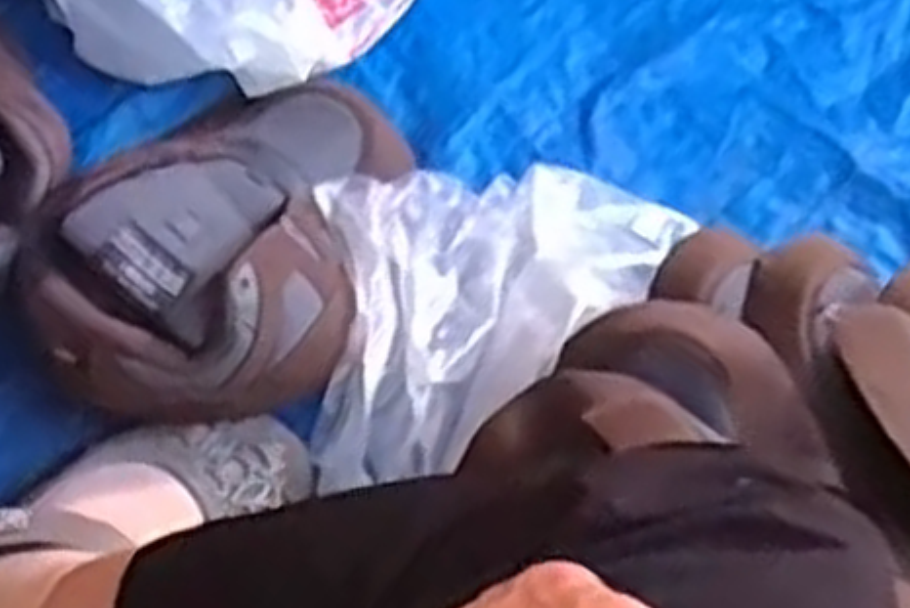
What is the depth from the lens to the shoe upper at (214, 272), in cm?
73.6
